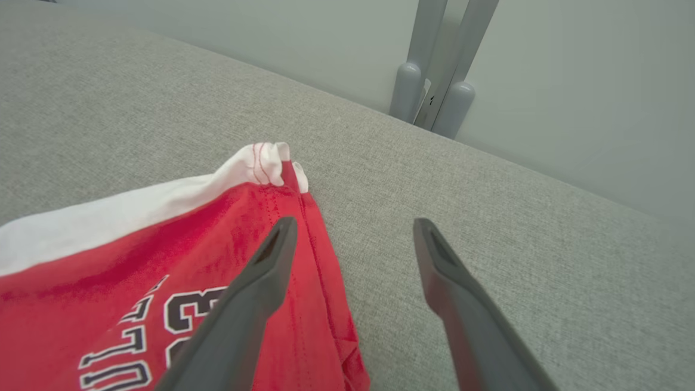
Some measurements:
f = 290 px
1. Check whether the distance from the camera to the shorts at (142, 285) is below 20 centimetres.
yes
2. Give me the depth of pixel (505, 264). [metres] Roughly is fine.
0.17 metres
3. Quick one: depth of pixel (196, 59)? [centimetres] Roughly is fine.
27 centimetres
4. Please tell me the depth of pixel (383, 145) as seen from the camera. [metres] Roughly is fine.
0.22 metres
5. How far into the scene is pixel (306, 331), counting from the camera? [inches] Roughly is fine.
5 inches
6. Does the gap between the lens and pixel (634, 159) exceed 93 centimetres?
no
